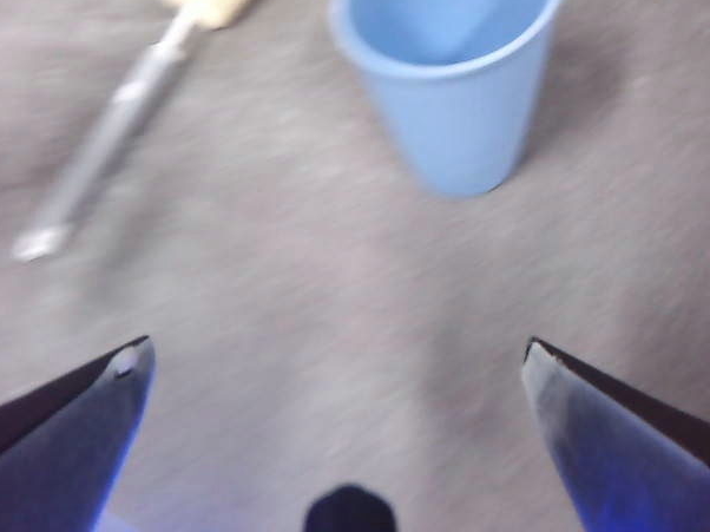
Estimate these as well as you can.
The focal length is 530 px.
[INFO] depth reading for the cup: 26 centimeters
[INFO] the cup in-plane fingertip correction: 5 centimeters right, then 7 centimeters up
